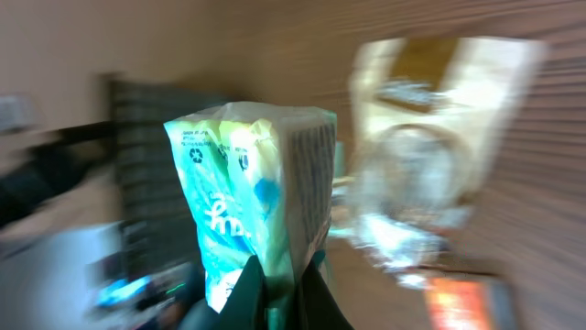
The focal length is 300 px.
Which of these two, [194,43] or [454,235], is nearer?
[454,235]

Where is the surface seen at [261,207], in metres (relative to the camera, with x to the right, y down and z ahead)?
(-0.007, 0.011, 0.075)

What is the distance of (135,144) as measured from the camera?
506mm

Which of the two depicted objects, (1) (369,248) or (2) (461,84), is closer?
(2) (461,84)

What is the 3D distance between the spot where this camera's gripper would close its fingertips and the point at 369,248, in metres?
0.242

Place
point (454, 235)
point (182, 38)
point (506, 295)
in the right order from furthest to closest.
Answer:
point (182, 38) → point (454, 235) → point (506, 295)

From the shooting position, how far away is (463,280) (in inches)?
9.29

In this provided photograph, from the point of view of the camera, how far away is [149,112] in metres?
0.519

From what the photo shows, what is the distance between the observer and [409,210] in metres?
0.272

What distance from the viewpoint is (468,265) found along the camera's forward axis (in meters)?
0.255

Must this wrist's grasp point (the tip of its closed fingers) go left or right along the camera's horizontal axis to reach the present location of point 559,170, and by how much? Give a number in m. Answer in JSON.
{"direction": "right", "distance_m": 0.181}

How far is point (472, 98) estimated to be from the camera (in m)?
0.227

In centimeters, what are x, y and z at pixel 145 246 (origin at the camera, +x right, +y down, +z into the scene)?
(-27.8, 15.7, 56.4)

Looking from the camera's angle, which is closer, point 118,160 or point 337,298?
point 337,298

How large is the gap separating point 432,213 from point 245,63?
1.780ft

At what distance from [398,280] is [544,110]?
0.690 feet

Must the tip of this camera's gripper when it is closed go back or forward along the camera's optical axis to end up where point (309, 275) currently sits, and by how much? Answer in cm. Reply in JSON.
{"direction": "back", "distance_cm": 1.7}

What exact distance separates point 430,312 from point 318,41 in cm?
36.3

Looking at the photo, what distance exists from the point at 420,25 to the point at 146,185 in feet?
1.617

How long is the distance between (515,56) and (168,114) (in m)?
0.504

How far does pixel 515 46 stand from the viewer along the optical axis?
0.214 metres

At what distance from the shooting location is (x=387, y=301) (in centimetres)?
33.7

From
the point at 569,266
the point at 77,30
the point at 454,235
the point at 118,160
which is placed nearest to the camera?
the point at 569,266

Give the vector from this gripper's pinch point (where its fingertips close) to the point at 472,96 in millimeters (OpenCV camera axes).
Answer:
(141, -86, 132)

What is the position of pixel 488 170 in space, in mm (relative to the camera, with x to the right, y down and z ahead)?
(159, 5, 237)

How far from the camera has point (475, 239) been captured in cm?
24.8

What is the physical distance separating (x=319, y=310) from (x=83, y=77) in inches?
32.74
